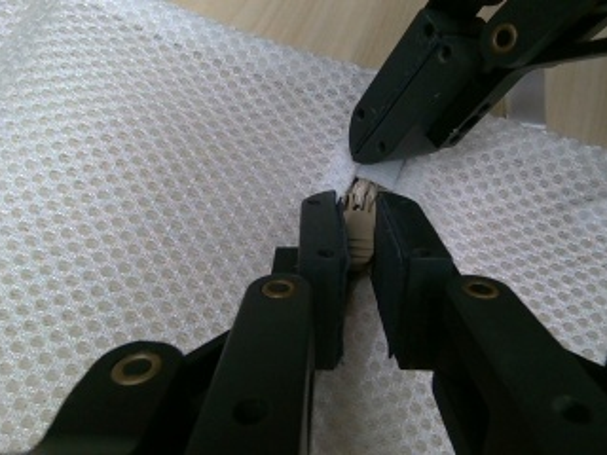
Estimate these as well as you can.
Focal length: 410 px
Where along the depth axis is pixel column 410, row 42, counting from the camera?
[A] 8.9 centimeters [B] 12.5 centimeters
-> [A] 8.9 centimeters
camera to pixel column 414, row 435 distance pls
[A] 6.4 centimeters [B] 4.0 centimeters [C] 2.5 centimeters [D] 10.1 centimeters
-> [D] 10.1 centimeters
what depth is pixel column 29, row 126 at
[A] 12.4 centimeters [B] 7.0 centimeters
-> [A] 12.4 centimeters
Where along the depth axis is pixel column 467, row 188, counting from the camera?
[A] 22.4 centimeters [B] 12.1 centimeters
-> [B] 12.1 centimeters
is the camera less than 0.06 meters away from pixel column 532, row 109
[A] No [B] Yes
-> [A] No
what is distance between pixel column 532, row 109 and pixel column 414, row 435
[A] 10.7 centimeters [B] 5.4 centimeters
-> [A] 10.7 centimeters
